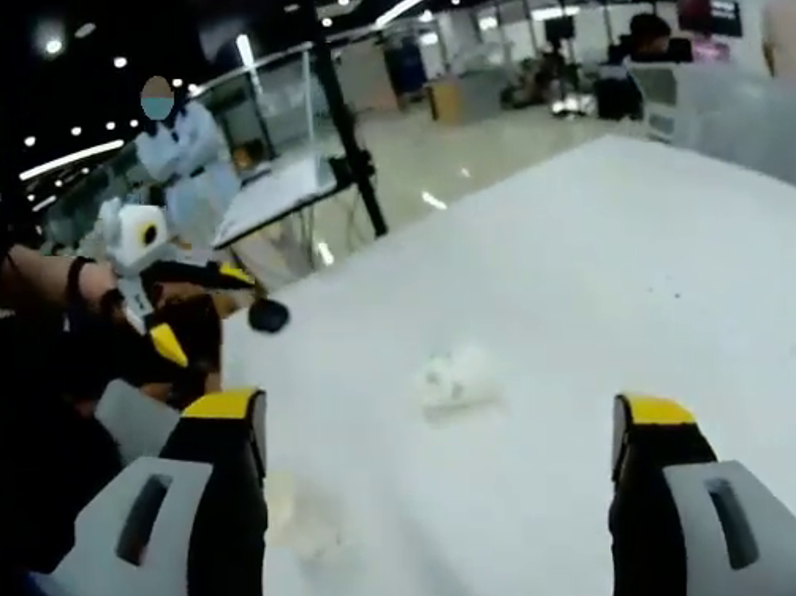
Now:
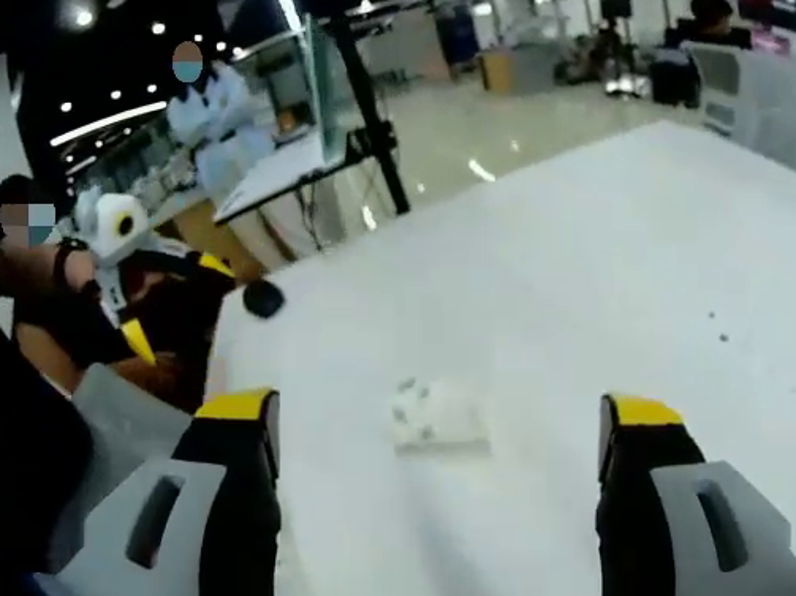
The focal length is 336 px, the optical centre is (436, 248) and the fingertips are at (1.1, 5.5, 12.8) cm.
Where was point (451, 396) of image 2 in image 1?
[476, 356]
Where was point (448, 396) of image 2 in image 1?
[473, 356]
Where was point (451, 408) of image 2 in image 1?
[475, 366]
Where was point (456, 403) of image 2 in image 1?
[478, 362]
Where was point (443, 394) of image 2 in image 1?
[469, 355]
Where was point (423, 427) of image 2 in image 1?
[453, 386]
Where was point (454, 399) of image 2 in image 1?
[476, 358]
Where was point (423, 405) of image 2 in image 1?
[451, 367]
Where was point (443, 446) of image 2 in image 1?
[467, 409]
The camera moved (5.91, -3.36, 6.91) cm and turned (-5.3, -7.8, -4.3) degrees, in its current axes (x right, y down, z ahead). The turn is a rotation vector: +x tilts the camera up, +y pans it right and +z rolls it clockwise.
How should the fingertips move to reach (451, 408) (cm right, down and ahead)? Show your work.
In image 1: (475, 366)
Lens distortion: too large to triangulate
Estimated depth ≈ 23.1 cm
Right of the camera ≈ 1.1 cm
Down from the camera ≈ 12.0 cm
Offset = (right, down, depth) − fingertips = (1.1, 12.0, 23.1) − (1.1, 5.5, 12.8) = (0.0, 6.5, 10.3) cm
Between the fingers? no
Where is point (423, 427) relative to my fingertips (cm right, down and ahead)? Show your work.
In image 1: (453, 386)
Lens distortion: too large to triangulate
Estimated depth ≈ 22.6 cm
Right of the camera ≈ -1.0 cm
Down from the camera ≈ 13.5 cm
Offset = (right, down, depth) − fingertips = (-1.0, 13.5, 22.6) − (1.1, 5.5, 12.8) = (-2.1, 8.0, 9.8) cm
Between the fingers? no
